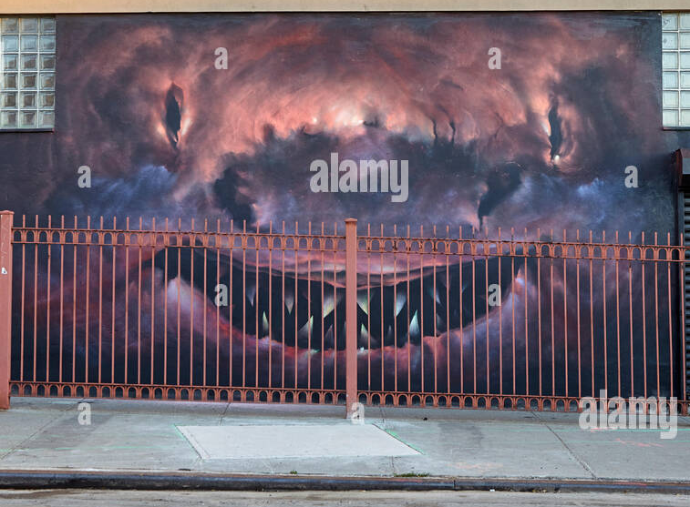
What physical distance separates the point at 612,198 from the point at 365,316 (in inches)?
136

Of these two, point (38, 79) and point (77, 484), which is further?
point (38, 79)

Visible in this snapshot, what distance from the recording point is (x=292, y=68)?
14.5 meters

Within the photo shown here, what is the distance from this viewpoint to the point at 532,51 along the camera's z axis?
47.3 ft

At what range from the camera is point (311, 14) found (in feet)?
47.4

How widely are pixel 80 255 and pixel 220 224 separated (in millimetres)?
1866

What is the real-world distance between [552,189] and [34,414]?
6786mm

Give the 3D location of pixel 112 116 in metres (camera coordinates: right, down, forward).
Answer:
(-2.96, -1.76, 14.58)

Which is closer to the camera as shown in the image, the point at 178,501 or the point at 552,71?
the point at 178,501

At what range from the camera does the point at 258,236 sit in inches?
500

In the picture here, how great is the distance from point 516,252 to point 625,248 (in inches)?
56.4

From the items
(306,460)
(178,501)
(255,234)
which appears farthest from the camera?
(255,234)

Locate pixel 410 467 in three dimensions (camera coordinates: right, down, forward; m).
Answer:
(0.57, 1.85, 9.92)

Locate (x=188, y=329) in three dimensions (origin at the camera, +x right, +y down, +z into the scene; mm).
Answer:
(-1954, 953, 14325)

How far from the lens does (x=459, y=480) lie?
372 inches

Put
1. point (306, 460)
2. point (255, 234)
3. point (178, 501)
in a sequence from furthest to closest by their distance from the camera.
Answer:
1. point (255, 234)
2. point (306, 460)
3. point (178, 501)

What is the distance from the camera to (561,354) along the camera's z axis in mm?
14370

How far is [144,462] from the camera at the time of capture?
9.86 meters

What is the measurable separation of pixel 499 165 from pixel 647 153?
6.13 feet

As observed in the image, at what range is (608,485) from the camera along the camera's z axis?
945 cm

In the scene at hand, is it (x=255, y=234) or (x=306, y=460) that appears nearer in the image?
(x=306, y=460)

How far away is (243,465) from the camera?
9881 millimetres

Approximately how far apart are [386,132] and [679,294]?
4189 millimetres
